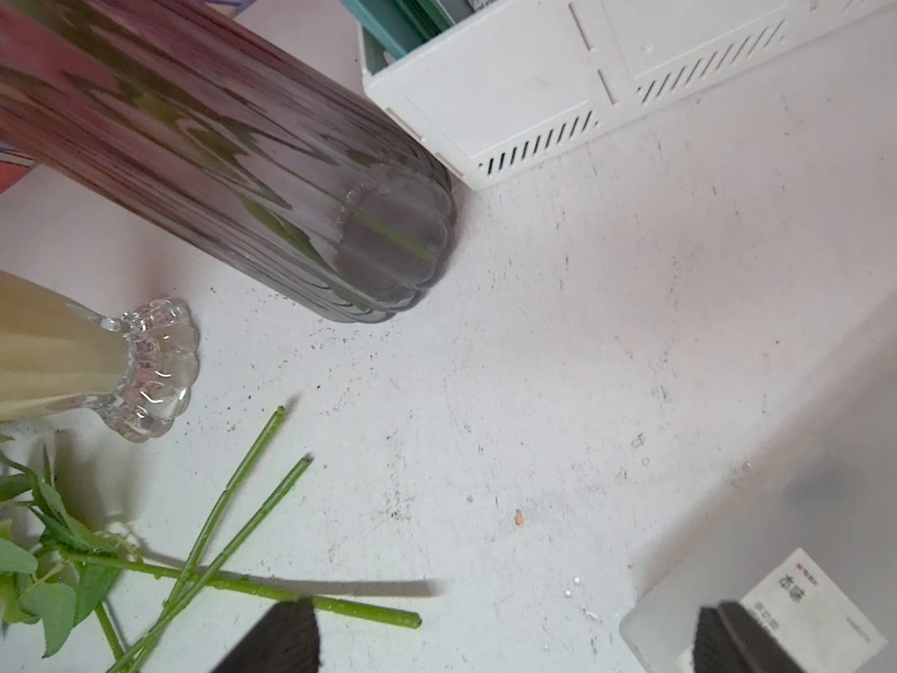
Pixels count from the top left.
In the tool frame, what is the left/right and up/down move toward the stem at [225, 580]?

172 mm to the left, 171 mm down

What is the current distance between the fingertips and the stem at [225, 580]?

286 mm

